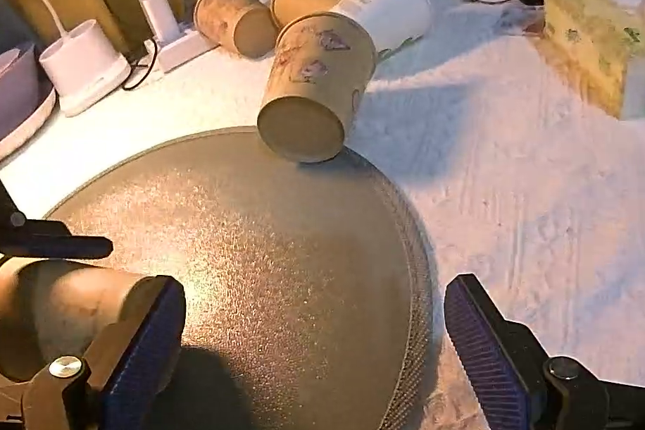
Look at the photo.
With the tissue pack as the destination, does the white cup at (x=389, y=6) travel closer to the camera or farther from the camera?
Closer.
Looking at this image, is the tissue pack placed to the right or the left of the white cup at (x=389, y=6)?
Right.
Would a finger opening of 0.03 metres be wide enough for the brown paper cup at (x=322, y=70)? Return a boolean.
False
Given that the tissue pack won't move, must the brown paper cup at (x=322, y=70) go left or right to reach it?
Right.
